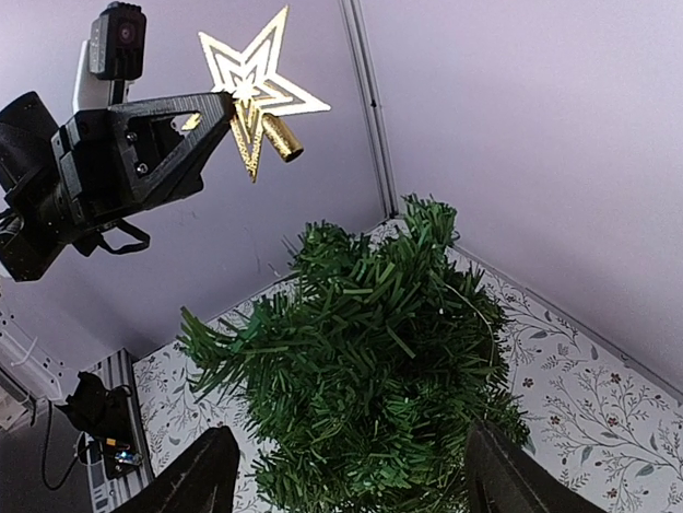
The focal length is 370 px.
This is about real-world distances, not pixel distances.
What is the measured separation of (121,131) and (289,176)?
594 millimetres

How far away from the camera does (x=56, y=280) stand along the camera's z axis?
59.2 centimetres

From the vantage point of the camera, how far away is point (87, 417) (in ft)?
1.528

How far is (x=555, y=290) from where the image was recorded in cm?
57.4

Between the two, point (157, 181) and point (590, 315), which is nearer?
point (157, 181)

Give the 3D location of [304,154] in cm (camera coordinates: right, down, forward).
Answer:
(-7.9, -21.4, 76.6)

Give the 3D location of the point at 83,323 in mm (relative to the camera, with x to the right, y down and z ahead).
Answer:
(-551, 143, 658)

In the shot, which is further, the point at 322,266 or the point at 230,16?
the point at 230,16

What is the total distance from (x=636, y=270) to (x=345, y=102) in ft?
2.099

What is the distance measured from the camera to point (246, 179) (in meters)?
0.724

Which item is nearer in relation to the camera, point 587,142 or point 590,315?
point 587,142

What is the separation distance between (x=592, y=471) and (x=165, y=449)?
0.645 metres

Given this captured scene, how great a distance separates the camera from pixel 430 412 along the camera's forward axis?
17.9 centimetres

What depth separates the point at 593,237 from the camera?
459 mm

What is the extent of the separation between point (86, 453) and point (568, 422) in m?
0.815

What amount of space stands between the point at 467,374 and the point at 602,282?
43.9 centimetres

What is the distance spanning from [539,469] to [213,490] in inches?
3.12

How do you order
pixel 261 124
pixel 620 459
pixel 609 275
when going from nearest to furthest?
pixel 261 124 < pixel 620 459 < pixel 609 275

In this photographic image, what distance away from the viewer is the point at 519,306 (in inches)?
23.56

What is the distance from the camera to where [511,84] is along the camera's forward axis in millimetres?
461

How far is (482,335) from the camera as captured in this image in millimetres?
204

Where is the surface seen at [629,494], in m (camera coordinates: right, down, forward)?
(0.366, 0.303, 0.305)

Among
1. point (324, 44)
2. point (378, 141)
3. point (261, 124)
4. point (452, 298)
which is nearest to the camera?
point (261, 124)
